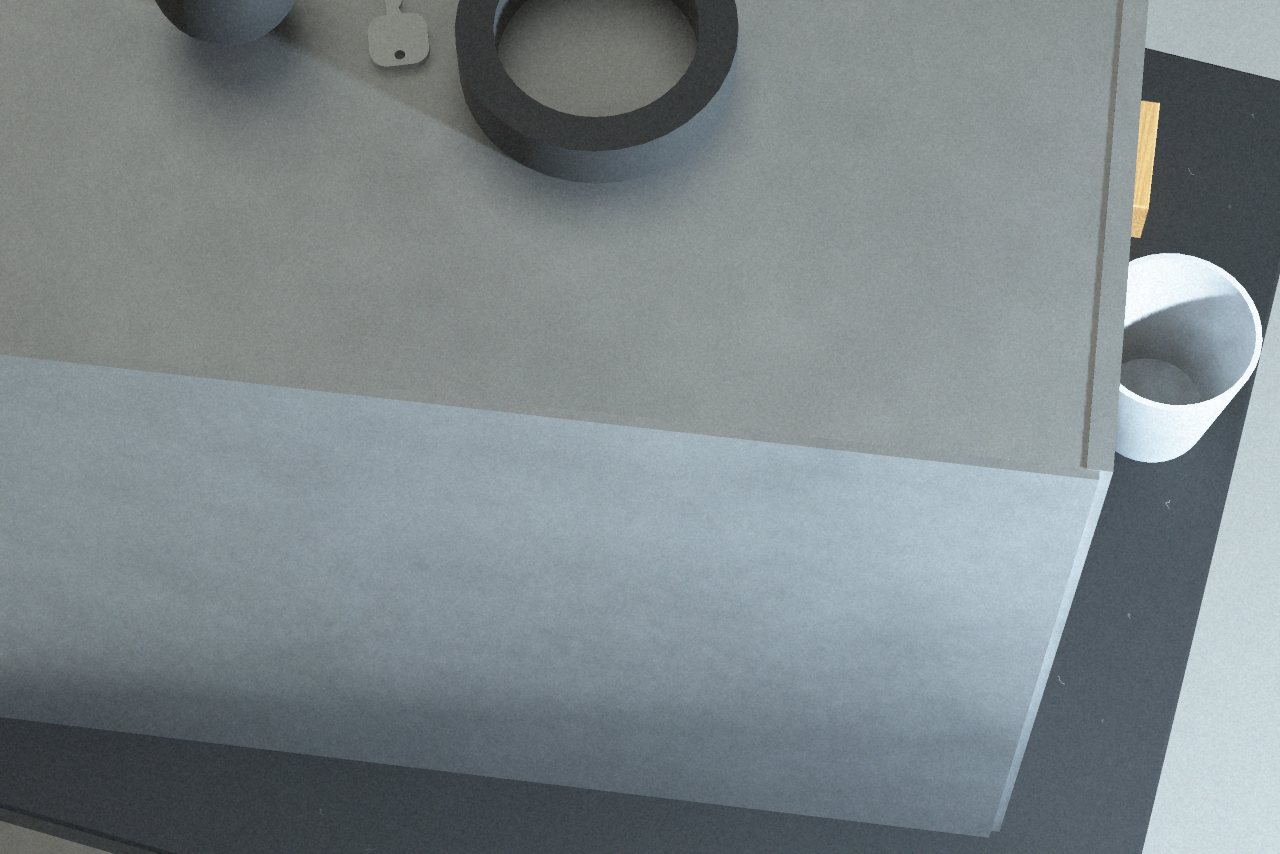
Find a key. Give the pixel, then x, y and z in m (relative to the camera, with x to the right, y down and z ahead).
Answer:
(398, 39), at (-0.091, -0.145, 1.165)

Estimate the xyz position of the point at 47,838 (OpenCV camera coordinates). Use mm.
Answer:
(-429, 298, 2250)

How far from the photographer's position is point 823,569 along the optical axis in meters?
1.202

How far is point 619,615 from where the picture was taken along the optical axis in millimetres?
1277

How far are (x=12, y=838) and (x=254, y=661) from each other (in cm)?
92.5

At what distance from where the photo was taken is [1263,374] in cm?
239.0

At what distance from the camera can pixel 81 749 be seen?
1510mm

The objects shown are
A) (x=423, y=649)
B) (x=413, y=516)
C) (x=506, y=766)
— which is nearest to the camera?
(x=413, y=516)

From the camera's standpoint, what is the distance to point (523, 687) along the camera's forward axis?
1375 mm

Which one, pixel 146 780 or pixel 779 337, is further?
pixel 146 780

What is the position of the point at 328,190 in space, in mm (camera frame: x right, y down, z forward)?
(-115, -87, 1143)

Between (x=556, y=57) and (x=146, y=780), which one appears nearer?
(x=556, y=57)

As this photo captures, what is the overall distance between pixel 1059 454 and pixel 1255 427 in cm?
131.6

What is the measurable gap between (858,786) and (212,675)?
0.991 feet

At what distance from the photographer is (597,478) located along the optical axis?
1149 millimetres

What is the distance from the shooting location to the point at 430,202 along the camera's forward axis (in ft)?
3.741

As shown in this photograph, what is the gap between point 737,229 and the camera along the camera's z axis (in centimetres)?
113.4

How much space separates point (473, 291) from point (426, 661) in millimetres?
282
